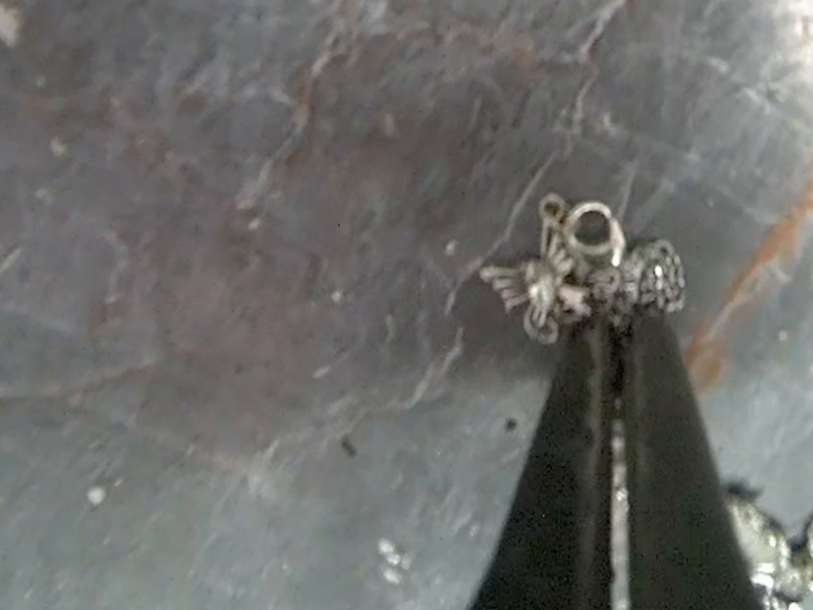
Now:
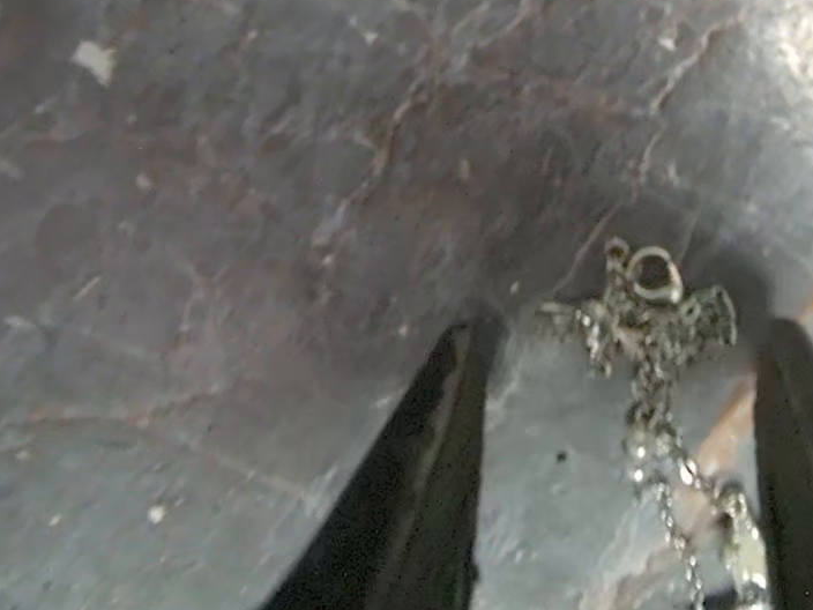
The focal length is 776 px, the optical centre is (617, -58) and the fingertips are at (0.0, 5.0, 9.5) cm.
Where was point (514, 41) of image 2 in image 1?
out of view
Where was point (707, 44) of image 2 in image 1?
out of view
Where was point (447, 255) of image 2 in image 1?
[377, 216]
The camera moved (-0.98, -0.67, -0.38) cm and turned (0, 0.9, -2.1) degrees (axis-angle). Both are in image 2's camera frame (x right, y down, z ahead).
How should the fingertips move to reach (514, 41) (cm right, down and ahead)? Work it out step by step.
Same point in image 1: out of view, so can't triangulate
Depth ≈ 8.7 cm
Right of the camera = (x - centre x) · depth / focal length = (514 - 617) · 8.7 / 776 = -1.2 cm
Down from the camera = (y - centre y) · depth / focal length = (41 - (-58)) · 8.7 / 776 = 1.1 cm
From the fingertips = (right, down, depth) - fingertips = (-1.2, 1.1, 8.7) - (0.0, 5.0, 9.5) = (-1.2, -3.9, -0.8) cm
Between the fingers? no
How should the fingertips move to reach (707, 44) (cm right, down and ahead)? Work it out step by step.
Same point in image 1: out of view, so can't triangulate
Depth ≈ 8.8 cm
Right of the camera = (x - centre x) · depth / focal length = (707 - 617) · 8.8 / 776 = 1.0 cm
Down from the camera = (y - centre y) · depth / focal length = (44 - (-58)) · 8.8 / 776 = 1.2 cm
From the fingertips = (right, down, depth) - fingertips = (1.0, 1.2, 8.8) - (0.0, 5.0, 9.5) = (1.0, -3.8, -0.7) cm
Between the fingers? no
